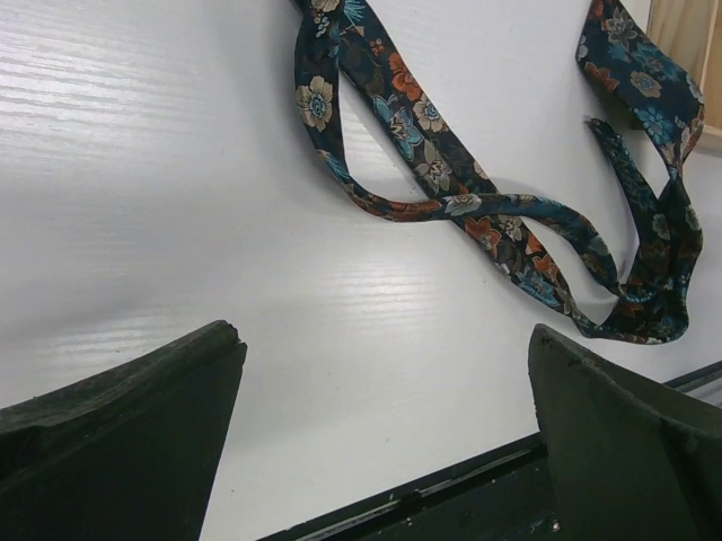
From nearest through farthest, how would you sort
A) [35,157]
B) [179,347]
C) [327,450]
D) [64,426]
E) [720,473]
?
[720,473] < [64,426] < [179,347] < [35,157] < [327,450]

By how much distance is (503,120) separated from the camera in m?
0.316

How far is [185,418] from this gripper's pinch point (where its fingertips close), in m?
0.061

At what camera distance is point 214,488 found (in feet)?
0.820

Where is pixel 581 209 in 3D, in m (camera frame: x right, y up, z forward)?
(0.177, 0.049, 0.381)

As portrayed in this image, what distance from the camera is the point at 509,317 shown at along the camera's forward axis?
13.93 inches

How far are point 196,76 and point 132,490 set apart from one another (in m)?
0.172

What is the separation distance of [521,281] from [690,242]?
0.167 metres

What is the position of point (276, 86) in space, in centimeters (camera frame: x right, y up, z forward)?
(-3.8, 8.5, 23.1)

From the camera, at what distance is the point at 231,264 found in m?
0.234

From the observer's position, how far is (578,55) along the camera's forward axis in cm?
34.4

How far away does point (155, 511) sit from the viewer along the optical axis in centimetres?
10.0

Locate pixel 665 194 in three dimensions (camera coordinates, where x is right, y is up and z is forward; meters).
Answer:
(0.256, 0.064, 0.392)

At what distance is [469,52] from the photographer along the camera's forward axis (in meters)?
0.290

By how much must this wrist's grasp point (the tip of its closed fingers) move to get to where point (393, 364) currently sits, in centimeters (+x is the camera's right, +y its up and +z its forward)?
(1.3, -4.0, 15.1)

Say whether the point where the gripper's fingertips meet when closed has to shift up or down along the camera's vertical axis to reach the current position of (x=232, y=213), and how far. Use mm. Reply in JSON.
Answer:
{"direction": "up", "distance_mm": 44}

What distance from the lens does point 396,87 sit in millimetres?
259

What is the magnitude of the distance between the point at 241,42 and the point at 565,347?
18.8cm

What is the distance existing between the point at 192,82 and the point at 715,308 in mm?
652

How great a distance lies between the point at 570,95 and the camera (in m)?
0.348

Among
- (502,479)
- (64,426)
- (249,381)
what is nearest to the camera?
(64,426)

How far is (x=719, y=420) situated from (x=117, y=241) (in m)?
0.208

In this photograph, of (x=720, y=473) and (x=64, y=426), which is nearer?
(x=720, y=473)

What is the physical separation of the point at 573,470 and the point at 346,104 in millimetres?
203

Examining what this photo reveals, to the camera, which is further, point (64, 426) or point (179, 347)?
point (179, 347)

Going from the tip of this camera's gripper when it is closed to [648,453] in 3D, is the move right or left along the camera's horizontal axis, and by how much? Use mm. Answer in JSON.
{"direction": "right", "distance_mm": 37}
